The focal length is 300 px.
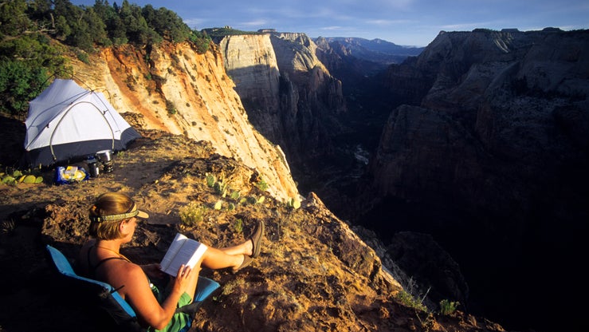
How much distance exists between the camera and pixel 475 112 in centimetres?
3420

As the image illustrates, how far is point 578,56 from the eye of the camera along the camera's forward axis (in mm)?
28289

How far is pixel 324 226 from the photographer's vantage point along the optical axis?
6.05 metres

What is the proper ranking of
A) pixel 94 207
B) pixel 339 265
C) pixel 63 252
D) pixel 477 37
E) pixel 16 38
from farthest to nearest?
1. pixel 477 37
2. pixel 16 38
3. pixel 339 265
4. pixel 63 252
5. pixel 94 207

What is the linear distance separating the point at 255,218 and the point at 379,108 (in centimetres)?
7370

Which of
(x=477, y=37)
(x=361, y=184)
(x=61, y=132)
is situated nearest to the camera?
(x=61, y=132)

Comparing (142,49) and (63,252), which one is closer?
(63,252)

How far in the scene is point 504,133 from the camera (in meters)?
28.2

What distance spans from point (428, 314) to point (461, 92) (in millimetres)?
40824

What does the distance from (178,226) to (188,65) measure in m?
18.0

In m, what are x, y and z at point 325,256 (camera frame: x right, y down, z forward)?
(0.53, 1.53, 5.02)

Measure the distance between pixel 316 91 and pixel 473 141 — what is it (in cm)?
3889

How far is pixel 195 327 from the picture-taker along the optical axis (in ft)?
10.1

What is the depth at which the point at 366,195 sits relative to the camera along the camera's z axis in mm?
35184

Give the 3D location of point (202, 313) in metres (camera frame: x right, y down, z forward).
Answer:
(-1.02, 1.62, 3.25)

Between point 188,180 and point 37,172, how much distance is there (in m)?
4.08

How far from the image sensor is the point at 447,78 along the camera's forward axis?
45405mm

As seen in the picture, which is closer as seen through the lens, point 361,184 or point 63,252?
point 63,252

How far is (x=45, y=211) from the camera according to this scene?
430cm

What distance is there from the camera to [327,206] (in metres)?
33.0

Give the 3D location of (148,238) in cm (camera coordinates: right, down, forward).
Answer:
(-210, 104, 424)

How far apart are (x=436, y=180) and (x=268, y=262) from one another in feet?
105

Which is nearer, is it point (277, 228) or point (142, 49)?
point (277, 228)
